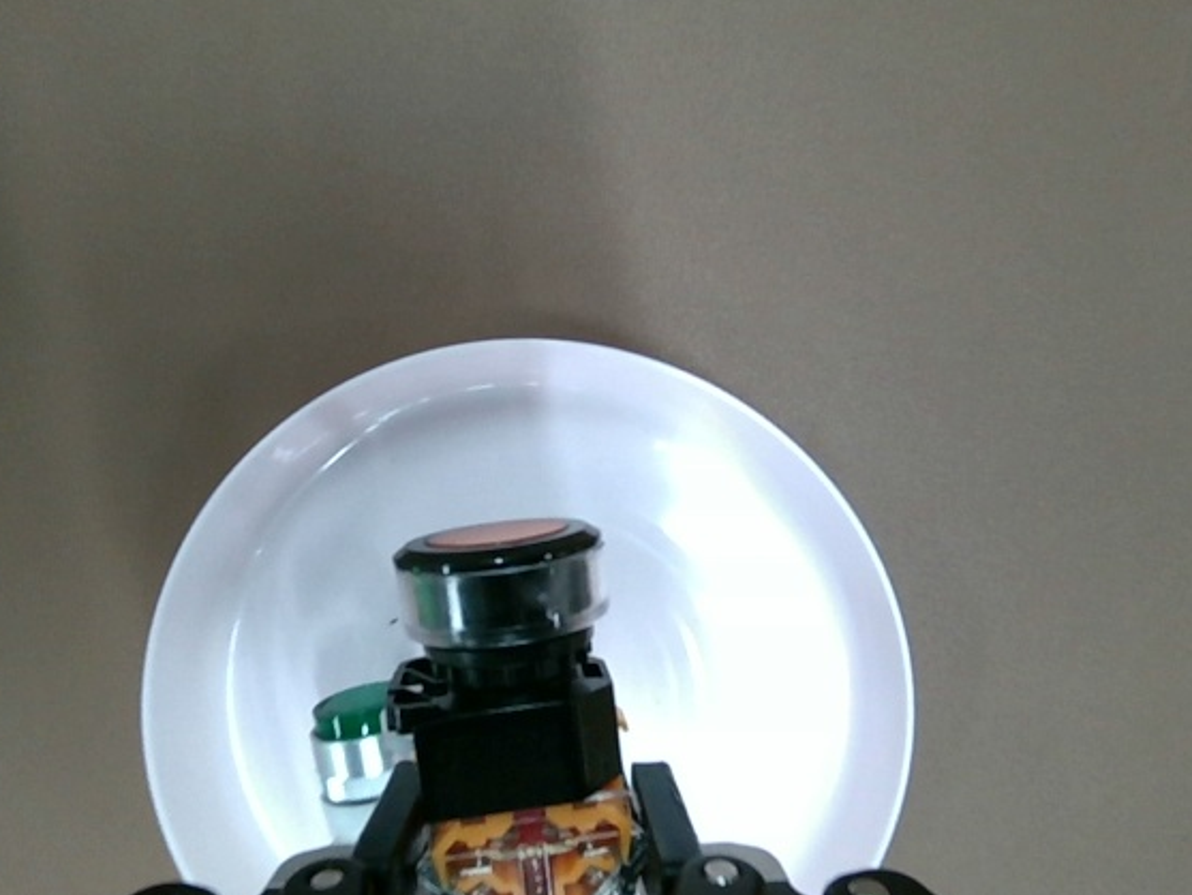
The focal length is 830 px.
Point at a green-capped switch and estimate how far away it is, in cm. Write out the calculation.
Location: (354, 739)
Edges: (344, 689), (365, 801)
Size in pixels = √((365 - 344)² + (801 - 689)²) = 114 px
Actual size ≈ 2.6 cm
Depth = focal length × actual size / size in pixels = 830 × 2.6 / 114 = 18.9 cm
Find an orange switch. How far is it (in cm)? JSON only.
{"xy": [503, 692], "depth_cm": 13.0}
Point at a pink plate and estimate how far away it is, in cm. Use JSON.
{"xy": [756, 564], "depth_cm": 20.7}
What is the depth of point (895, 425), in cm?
20.9
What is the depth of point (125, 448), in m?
0.206
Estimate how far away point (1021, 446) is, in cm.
21.0
